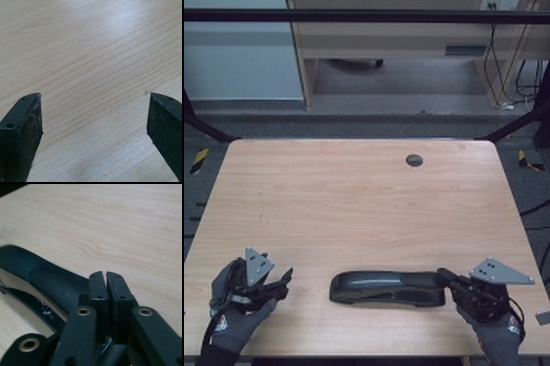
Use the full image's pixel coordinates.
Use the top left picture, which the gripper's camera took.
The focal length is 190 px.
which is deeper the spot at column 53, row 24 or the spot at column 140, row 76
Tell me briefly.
The spot at column 53, row 24, I'd say.
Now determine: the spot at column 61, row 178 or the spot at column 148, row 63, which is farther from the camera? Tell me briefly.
the spot at column 148, row 63
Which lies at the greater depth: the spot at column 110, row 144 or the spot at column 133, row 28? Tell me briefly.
The more distant is the spot at column 133, row 28.
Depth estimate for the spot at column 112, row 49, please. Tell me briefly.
Approximately 217 millimeters.
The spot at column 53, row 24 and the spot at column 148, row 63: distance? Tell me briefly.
Around 141 millimeters, point to point.
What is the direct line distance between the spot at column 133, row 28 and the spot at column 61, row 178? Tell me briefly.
Straight line: 183 millimeters.
